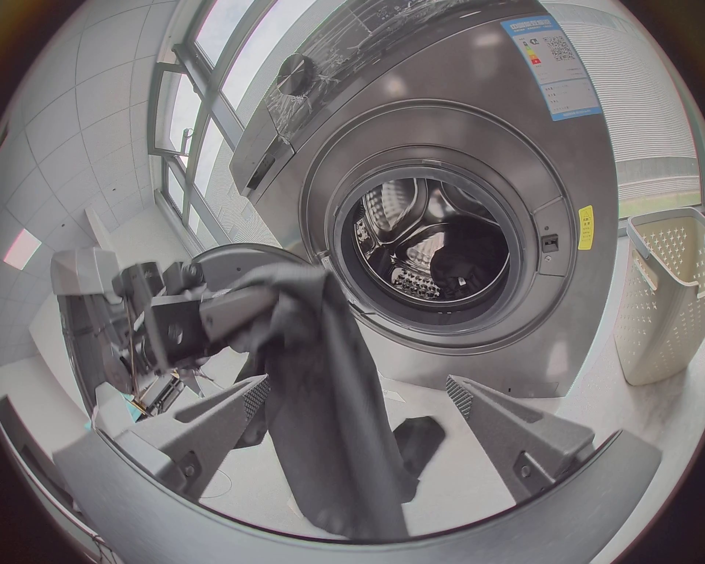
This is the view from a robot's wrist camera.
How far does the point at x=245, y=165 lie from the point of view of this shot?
31.1 centimeters.
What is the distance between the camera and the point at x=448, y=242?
47.0 centimeters.
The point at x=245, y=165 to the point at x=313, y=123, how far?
19.2 centimeters.
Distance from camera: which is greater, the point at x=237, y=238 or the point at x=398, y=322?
The point at x=237, y=238.
